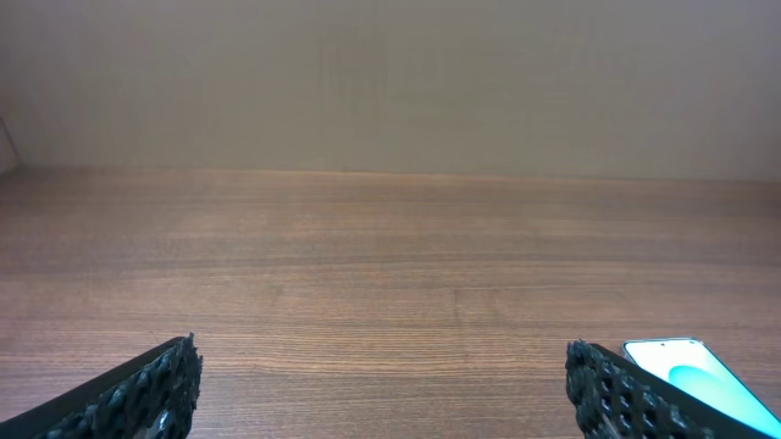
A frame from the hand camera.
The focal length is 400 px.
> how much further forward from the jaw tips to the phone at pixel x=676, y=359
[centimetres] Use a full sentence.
The fingertips would come level with the phone at pixel x=676, y=359 after a forward move of 16.1 centimetres.
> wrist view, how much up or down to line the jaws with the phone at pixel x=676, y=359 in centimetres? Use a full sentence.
The TCP, moving up or down in the tool frame to center on the phone at pixel x=676, y=359, needs to go 16.4 centimetres down.
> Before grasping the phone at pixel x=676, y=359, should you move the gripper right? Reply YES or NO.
YES
